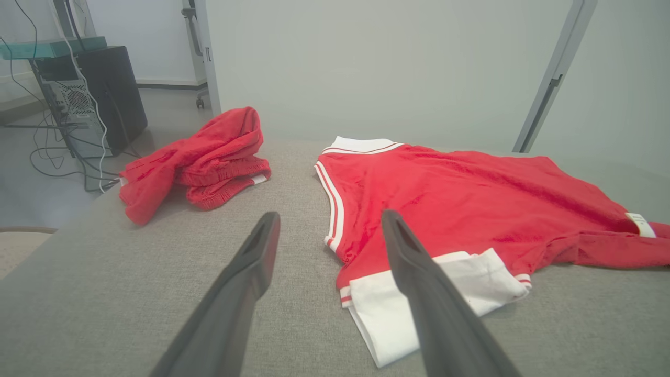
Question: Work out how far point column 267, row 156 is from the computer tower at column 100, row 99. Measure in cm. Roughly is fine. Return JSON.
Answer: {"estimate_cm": 128}

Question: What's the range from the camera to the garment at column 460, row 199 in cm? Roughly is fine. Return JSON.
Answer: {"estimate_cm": 33}

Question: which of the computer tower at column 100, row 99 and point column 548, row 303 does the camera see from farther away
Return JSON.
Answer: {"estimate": "computer tower at column 100, row 99"}

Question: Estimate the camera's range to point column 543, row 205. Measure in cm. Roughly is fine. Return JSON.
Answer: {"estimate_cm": 33}

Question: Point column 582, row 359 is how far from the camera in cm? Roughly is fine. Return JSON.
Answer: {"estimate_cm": 19}

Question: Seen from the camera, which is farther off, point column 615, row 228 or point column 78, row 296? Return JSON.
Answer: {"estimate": "point column 615, row 228"}

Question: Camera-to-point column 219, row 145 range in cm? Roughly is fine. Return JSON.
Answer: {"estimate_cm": 29}

